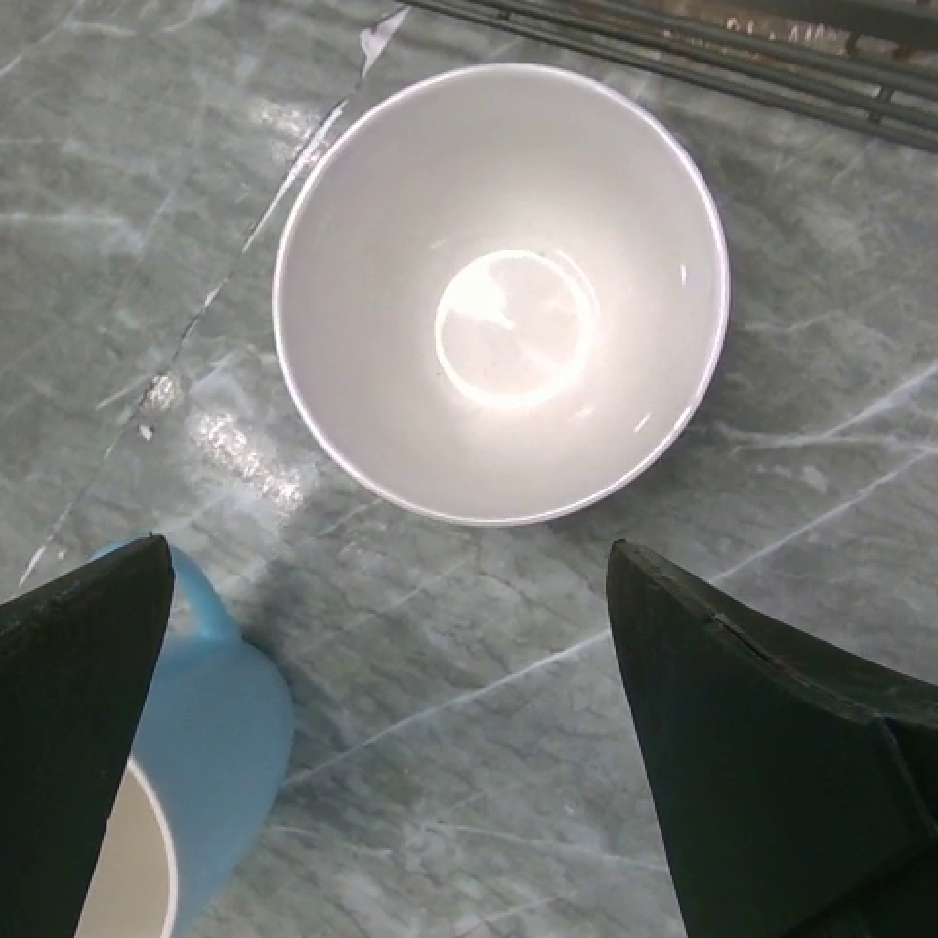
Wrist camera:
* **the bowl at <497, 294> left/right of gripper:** right
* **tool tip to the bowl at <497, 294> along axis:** 11.6 centimeters
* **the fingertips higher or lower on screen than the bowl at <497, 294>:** lower
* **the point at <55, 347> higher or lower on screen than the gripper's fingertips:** higher
